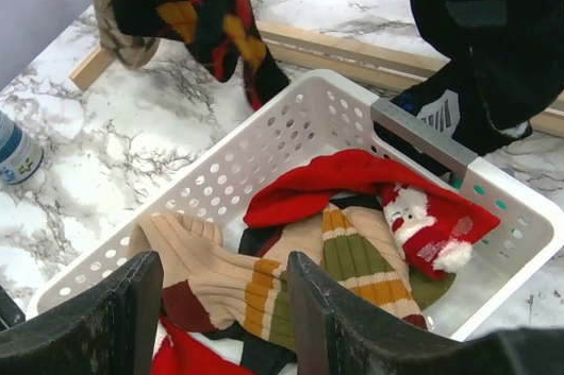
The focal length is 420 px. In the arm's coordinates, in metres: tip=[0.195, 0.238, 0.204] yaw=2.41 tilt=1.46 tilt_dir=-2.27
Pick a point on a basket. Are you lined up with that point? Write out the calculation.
Basket: pixel (288, 125)
Spot straight below the gripper: (312, 373)
Gap right in the image: about 0.009 m, ignoring height (the point only appears left of the landing spot because of the viewpoint)
Gap up in the image: about 0.186 m
Image right, in the arm's axes = (cos(yaw), sin(yaw)) = (cos(2.41), sin(2.41)) = (-0.744, 0.668)
Image up, in the arm's axes = (-sin(yaw), cos(yaw)) = (-0.668, -0.744)
Move = gap right * image right + gap up * image up = 0.009 * (-0.744, 0.668) + 0.186 * (-0.668, -0.744) = (-0.131, -0.132) m
Target = tip + move = (0.195, 0.238) + (-0.131, -0.132) = (0.064, 0.106) m
Distance to move = sqrt((-0.131)^2 + (-0.132)^2) = 0.186 m
Lined up (within 0.02 m)? 0.186 >= 0.02, so no
